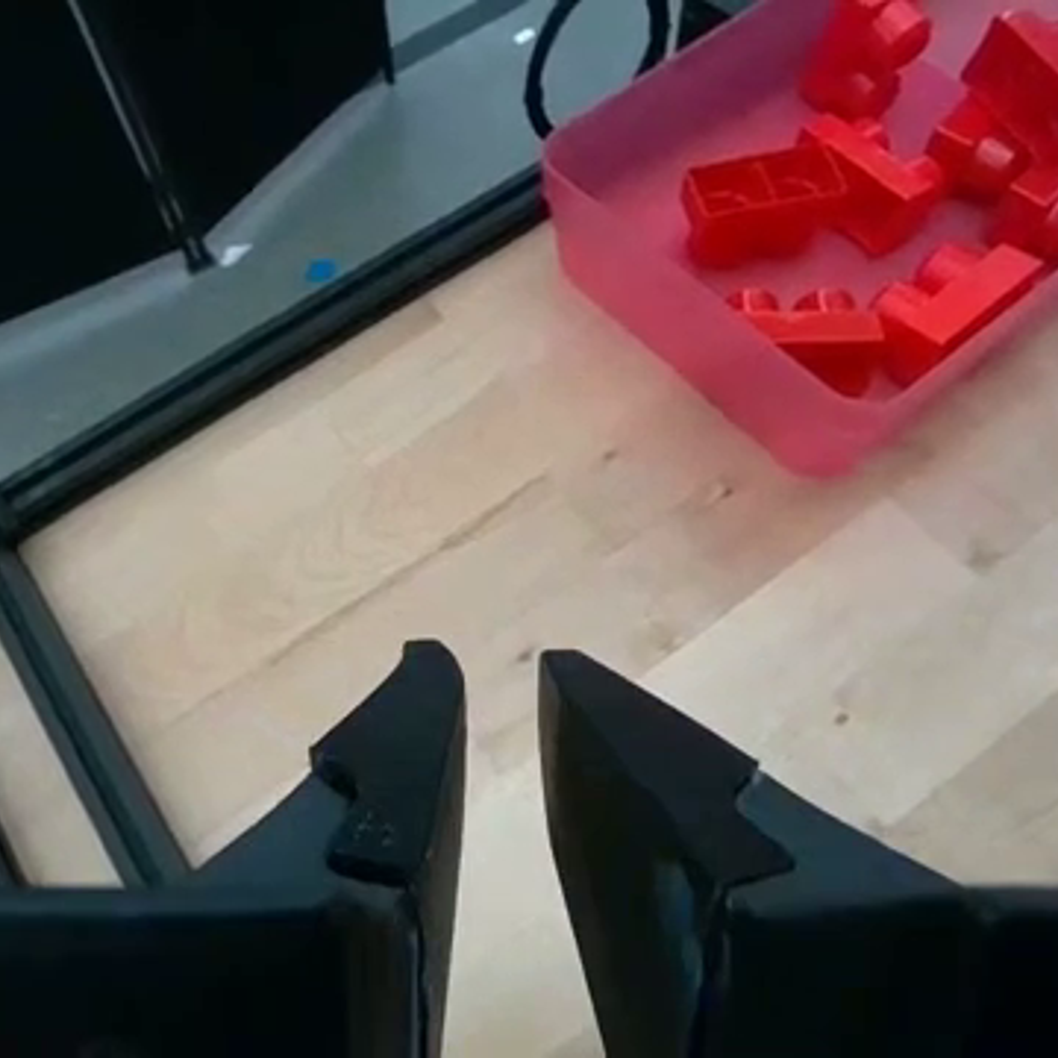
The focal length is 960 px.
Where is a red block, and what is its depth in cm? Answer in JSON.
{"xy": [971, 283], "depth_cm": 39.2}
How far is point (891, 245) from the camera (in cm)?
43.9
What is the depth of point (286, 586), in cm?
41.1
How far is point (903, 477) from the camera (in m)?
0.396
